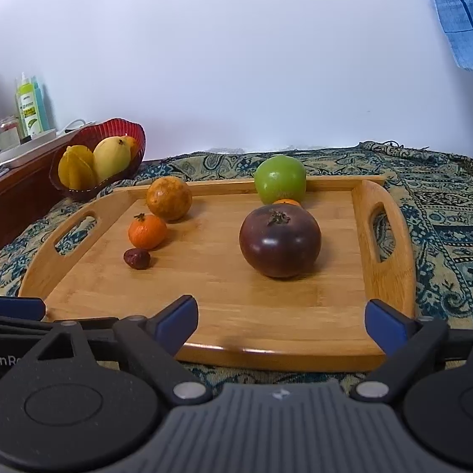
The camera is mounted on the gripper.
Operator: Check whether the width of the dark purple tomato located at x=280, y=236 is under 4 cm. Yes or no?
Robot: no
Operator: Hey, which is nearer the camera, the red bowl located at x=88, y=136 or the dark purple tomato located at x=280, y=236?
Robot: the dark purple tomato
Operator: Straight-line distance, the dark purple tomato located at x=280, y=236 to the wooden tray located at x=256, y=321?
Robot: approximately 6.5 cm
